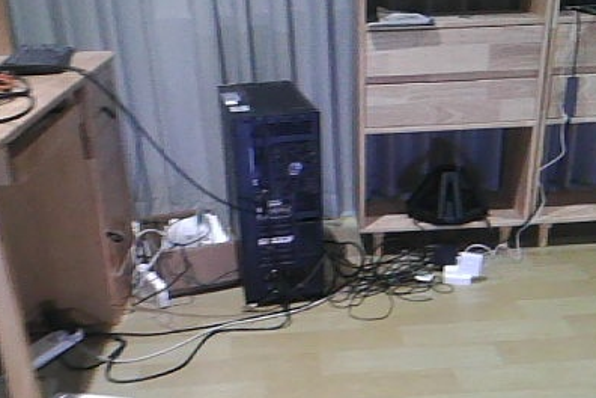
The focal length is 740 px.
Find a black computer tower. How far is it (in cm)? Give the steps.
Location: (270, 121)
Edges: (229, 196), (321, 188)
Apparent size = √((321 - 229)² + (196 - 188)²) = 92 px
Real size ≈ 27.1 cm
Distance from the camera = focal length · real size / apparent size = 740 · 27.1 / 92 = 218.0 cm
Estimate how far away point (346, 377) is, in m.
1.917
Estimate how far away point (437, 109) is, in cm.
237.9
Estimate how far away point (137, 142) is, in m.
2.784
